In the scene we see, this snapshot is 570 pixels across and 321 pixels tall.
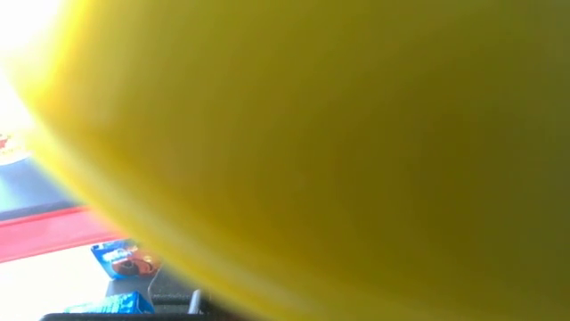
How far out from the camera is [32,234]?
0.246 meters

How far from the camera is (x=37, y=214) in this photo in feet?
0.804

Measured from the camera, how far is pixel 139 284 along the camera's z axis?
0.544 meters

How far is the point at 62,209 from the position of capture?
0.248 m

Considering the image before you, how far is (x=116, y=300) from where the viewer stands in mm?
456

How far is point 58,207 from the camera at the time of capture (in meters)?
0.249
